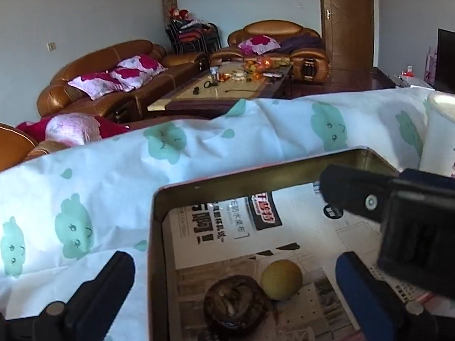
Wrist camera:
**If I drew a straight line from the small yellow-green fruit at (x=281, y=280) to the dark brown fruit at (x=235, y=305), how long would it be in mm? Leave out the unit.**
33

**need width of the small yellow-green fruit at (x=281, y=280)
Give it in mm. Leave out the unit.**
27

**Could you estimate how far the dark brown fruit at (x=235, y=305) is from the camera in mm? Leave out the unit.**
138

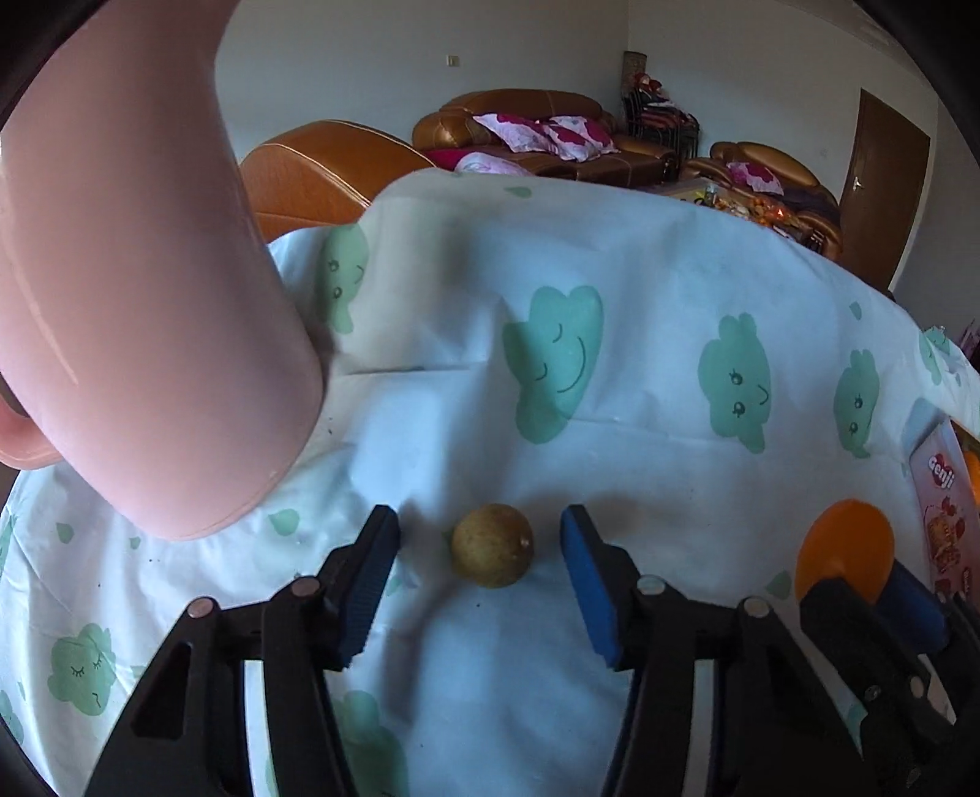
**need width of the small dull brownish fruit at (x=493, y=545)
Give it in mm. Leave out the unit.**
25

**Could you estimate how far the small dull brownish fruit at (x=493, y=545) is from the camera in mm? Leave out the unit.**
100

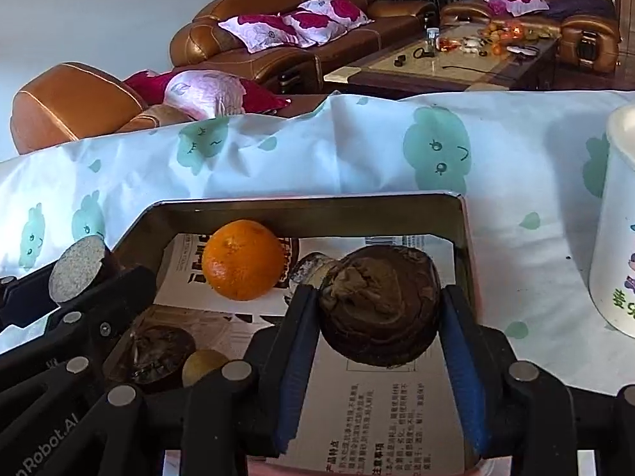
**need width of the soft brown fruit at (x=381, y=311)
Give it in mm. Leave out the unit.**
35

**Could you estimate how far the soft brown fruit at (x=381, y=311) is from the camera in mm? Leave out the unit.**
106

